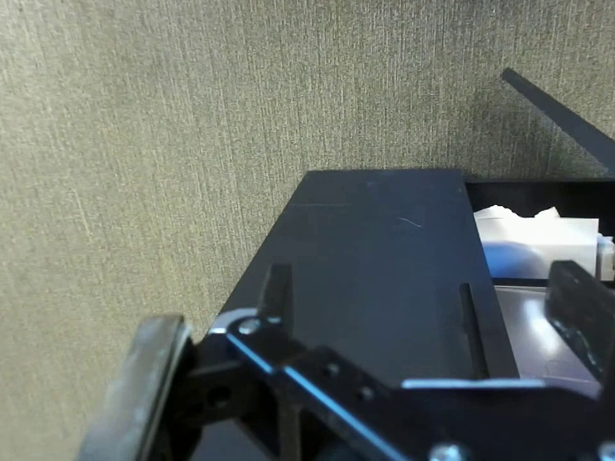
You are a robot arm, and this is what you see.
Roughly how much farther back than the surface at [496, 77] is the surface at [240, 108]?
5.9 inches.

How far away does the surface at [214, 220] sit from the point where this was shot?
48.0 inches.

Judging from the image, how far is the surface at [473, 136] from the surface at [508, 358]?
26.4 inches.

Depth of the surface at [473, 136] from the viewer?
38.9 inches.

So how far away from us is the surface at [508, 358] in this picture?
16.7 inches.

